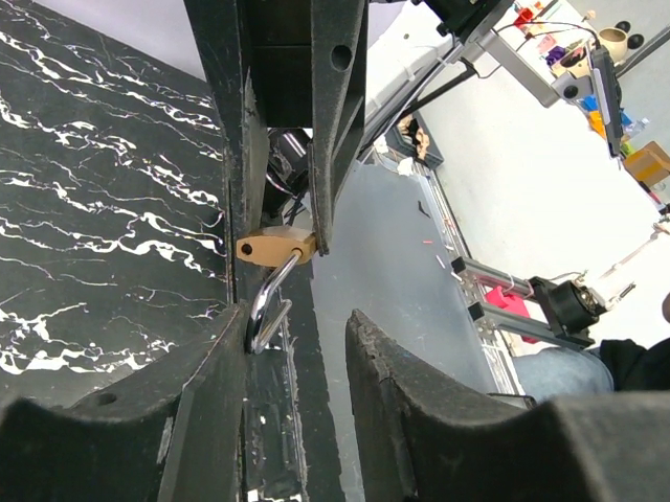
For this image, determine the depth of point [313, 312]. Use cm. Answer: 61.2 cm
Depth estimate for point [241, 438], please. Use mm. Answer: 450 mm
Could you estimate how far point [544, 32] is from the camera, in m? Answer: 2.684 m
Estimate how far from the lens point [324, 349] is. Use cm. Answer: 58.9 cm
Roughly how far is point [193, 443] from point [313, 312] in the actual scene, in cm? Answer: 54.4 cm
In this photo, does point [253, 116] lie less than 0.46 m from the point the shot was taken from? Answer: yes
